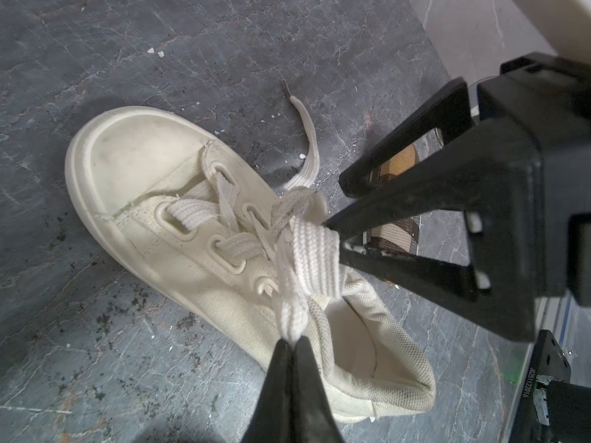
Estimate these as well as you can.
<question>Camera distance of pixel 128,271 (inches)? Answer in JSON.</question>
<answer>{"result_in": 6.6}</answer>
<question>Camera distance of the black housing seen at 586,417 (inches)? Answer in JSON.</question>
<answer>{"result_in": 11.9}</answer>
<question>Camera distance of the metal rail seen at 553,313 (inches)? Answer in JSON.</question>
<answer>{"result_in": 17.0}</answer>
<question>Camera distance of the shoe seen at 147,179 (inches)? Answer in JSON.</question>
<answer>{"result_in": 6.2}</answer>
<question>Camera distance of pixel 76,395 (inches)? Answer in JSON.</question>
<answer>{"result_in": 5.7}</answer>
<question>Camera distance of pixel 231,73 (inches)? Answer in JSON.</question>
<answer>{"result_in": 9.3}</answer>
